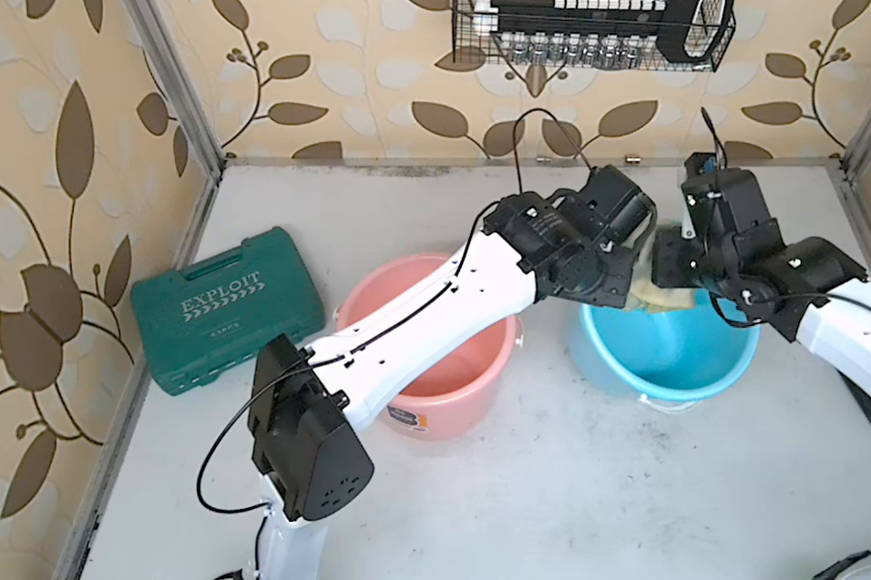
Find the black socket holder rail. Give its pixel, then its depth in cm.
(615, 25), 87.1 cm
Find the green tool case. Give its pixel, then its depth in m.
(199, 321), 0.962 m
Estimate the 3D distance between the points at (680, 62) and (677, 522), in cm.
59.7
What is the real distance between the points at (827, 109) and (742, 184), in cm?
70.1
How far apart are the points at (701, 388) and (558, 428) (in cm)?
23.9
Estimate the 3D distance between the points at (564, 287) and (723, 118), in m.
0.751
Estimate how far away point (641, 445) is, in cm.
89.8
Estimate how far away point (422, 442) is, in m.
0.892
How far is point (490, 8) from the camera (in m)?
0.840
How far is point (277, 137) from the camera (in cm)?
122.5
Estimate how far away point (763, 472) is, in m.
0.873
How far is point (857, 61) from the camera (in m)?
1.090
